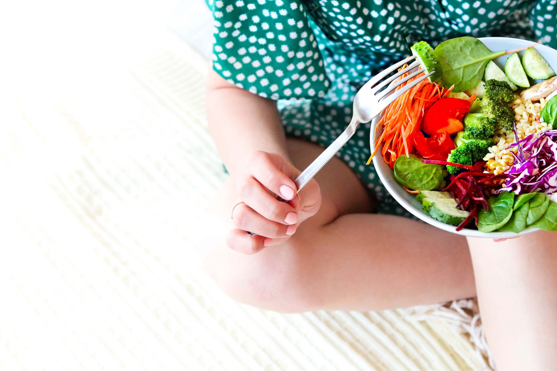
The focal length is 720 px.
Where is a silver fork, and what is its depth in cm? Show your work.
Pixel: (367, 109)
Edge pixels: (297, 191), (412, 56)
Apparent size = √((412 − 297)² + (191 − 56)²) = 177 px
Real size ≈ 17.1 cm
Depth = focal length × real size ÷ apparent size = 720 × 17.1 ÷ 177 = 69.6 cm
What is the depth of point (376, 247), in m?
0.868
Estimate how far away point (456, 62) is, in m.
0.708
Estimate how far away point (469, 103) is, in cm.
69.6
